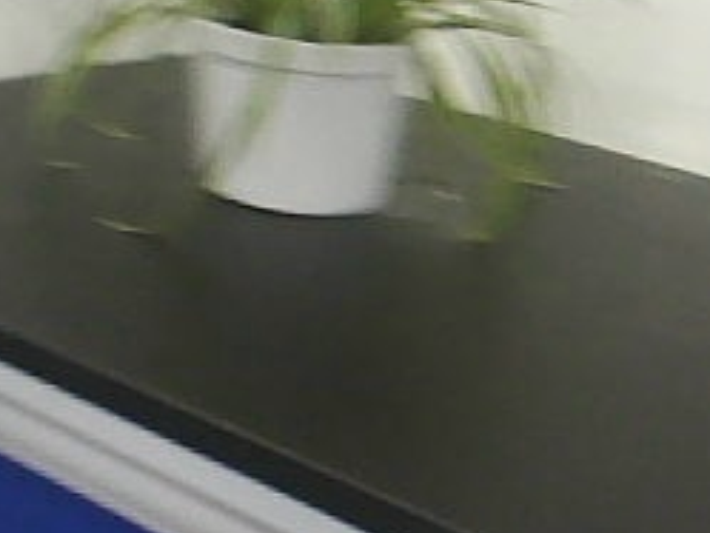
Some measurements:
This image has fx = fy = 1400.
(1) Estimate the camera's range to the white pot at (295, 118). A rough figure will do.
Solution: 1.01 meters
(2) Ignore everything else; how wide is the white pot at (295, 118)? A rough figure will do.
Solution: 0.16 meters
